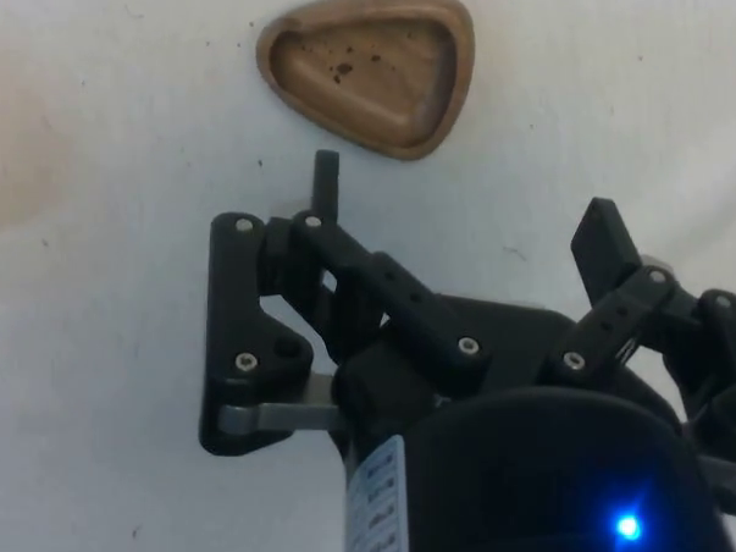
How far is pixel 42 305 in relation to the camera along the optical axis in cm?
42.2

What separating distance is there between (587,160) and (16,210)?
29.4 cm

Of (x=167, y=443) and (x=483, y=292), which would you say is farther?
(x=167, y=443)

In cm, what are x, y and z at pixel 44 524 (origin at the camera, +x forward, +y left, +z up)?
(53.2, 23.2, -17.8)

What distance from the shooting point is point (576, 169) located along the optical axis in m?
0.382

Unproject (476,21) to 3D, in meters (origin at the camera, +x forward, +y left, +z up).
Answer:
(0.338, -0.049, 0.114)

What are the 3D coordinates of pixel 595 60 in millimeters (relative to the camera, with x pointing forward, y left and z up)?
(350, -105, 100)

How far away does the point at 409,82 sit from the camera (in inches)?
13.79

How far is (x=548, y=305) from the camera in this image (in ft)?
1.414

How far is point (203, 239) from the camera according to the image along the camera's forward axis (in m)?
0.400

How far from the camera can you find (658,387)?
0.475 meters

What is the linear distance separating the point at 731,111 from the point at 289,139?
0.215 m

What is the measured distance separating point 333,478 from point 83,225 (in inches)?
9.50

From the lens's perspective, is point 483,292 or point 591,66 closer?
point 591,66

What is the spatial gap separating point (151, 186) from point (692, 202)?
0.281m

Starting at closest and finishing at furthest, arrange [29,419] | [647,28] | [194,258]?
[647,28], [194,258], [29,419]

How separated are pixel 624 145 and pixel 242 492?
1.110 feet

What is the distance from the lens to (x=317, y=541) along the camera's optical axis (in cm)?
55.3

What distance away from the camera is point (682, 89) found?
1.179 feet

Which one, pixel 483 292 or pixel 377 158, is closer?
pixel 377 158

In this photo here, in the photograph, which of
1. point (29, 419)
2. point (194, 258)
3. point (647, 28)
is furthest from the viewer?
point (29, 419)

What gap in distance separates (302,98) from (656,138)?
0.176m

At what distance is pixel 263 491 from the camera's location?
0.519 metres
